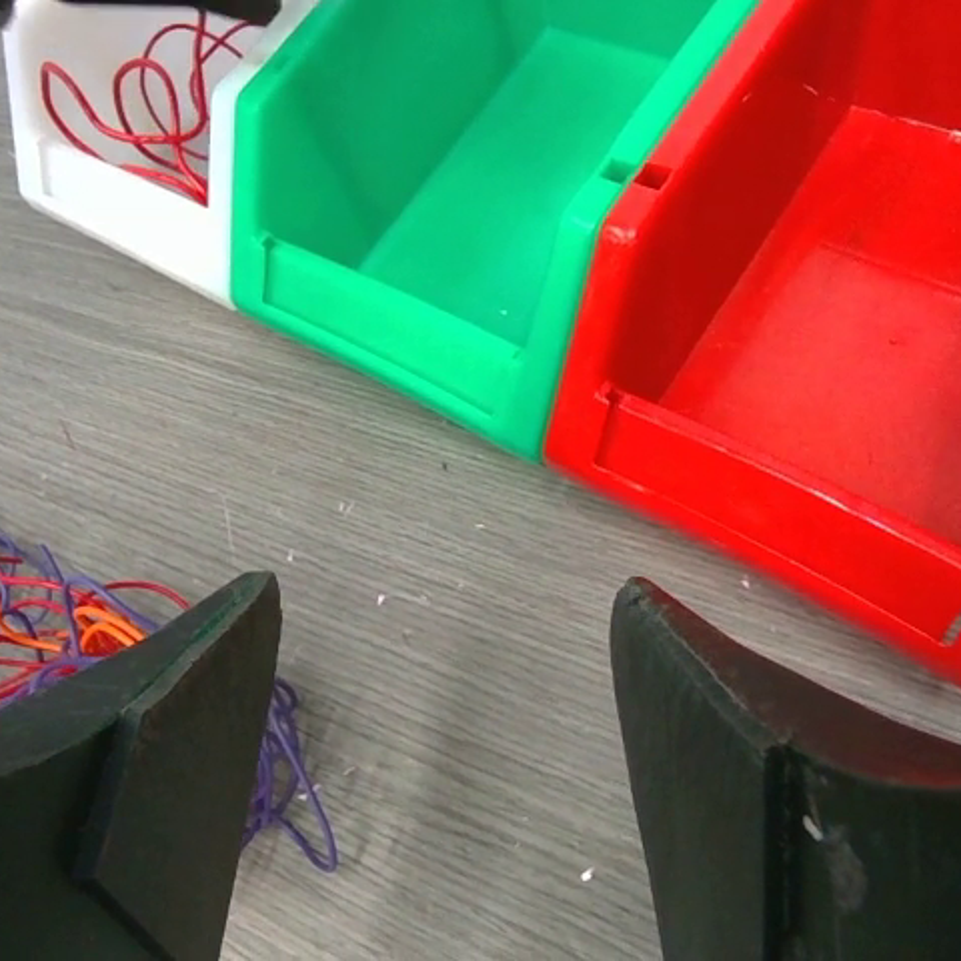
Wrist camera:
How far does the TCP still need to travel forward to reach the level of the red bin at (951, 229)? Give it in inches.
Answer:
Still 5.6 inches.
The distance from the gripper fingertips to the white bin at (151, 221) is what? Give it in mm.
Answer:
Something like 210 millimeters.
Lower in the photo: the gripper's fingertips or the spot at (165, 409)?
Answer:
In the photo, the gripper's fingertips appear lower than the spot at (165, 409).
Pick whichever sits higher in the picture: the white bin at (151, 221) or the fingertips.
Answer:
The white bin at (151, 221) is higher in the picture.
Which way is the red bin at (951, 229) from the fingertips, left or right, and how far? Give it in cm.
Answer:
It's 15.2 centimeters right.
